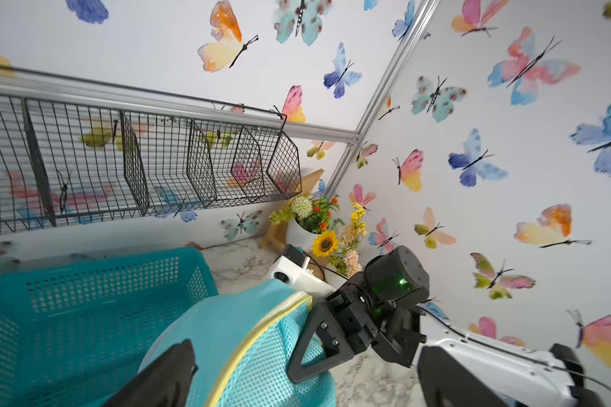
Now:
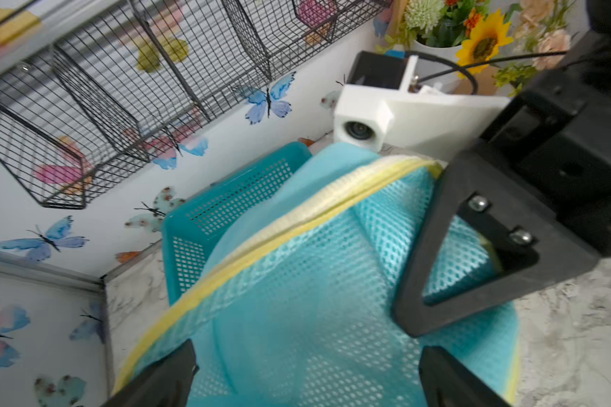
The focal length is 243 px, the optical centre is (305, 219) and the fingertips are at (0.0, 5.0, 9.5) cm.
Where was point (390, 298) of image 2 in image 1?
[286, 363]
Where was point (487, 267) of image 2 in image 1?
[322, 354]
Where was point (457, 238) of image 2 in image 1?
[313, 340]
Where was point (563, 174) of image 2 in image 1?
[347, 320]
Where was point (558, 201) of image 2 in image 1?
[345, 330]
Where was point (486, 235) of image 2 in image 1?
[322, 341]
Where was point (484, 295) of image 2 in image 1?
[321, 365]
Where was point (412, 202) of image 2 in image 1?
[300, 319]
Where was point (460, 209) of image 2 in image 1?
[317, 327]
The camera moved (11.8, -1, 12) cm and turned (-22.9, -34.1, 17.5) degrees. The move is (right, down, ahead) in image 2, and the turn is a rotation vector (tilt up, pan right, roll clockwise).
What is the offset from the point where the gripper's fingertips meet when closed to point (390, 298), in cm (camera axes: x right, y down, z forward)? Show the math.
In image 1: (286, 363)
Lens distortion: small
With the camera's turn undone = (286, 363) rotated by (22.9, 34.1, -17.5) degrees = (468, 241)
Disparity in x = 468 - 390 = 78 px
Pixels from centre = 468 - 305 = 163 px
Depth = (focal length * move right - pixels from centre * move ahead) / disparity = (243 * 11.8 - 163 * 12) / 78 = (2867.4 - 1956) / 78 = 911.4 / 78 = 11.7 cm
Right of the camera: about 4.1 cm
Down from the camera: about 3.6 cm
From the fingertips = (right, down, depth) - fingertips = (4.1, 3.6, 11.7) - (0.0, 5.0, 9.5) = (4.1, -1.4, 2.2) cm
Would the fingertips close on that exact spot? no
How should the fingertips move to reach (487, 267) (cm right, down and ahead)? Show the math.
In image 1: (322, 354)
Lens distortion: small, but non-square pixels can throw off triangulation
Depth by eye: about 11.0 cm
Right of the camera: about 8.3 cm
Down from the camera: about 2.0 cm
From the fingertips = (right, down, depth) - fingertips = (8.3, 2.0, 11.0) - (0.0, 5.0, 9.5) = (8.3, -3.0, 1.5) cm
Would the fingertips close on that exact spot? no
